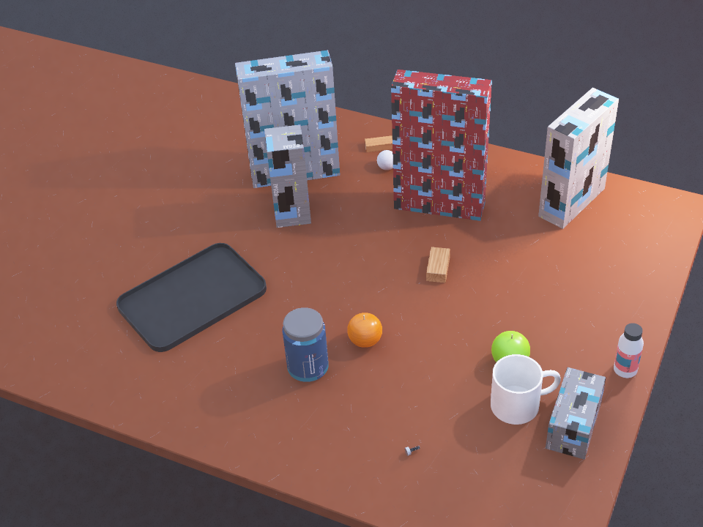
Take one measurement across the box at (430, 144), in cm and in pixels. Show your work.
True size ≈ 18.5 cm
Edge pixels: (392, 142), (486, 147)
Apparent size = √((486 - 392)² + (147 - 142)²) = 94 px
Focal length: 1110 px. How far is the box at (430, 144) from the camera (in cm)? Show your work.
Depth = focal length · true size / apparent size = 1110 · 18.5 / 94 = 218.5 cm
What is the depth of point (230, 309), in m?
2.105
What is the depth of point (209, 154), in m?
2.452
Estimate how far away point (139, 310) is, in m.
2.126
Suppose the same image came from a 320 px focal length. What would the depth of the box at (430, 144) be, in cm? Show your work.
Depth = focal length · true size / apparent size = 320 · 18.5 / 94 = 63.0 cm
